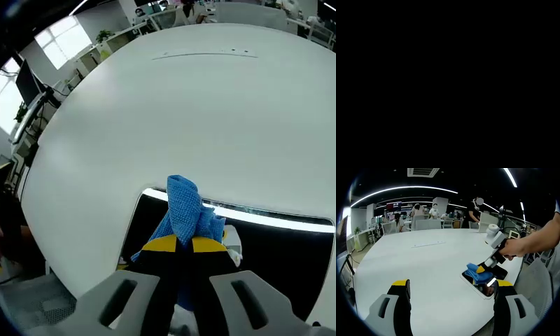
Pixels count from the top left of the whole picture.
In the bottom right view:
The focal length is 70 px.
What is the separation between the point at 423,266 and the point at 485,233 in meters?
1.238

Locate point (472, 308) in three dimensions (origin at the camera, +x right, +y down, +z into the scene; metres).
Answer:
(0.066, 0.175, 0.173)

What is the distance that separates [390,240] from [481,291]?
103.1 cm

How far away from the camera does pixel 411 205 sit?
12.859 feet

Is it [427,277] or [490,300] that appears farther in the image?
[427,277]

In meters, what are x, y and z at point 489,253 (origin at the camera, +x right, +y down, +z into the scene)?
(0.304, 0.014, 0.528)

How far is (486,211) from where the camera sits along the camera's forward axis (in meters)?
4.524

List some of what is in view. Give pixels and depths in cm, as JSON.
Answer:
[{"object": "white desk", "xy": [423, 273], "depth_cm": 30.6}]

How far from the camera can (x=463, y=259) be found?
0.435m

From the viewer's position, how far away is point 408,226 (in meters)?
2.145

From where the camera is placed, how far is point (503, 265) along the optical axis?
382 mm

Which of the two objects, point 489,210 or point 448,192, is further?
point 489,210

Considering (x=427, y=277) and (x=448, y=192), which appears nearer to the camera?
(x=427, y=277)

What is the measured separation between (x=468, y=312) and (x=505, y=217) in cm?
216.0

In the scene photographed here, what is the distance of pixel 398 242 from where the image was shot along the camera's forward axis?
626mm

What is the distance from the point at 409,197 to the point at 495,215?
613.6cm

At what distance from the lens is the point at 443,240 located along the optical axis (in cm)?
70.7

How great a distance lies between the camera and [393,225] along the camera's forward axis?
136.9 centimetres
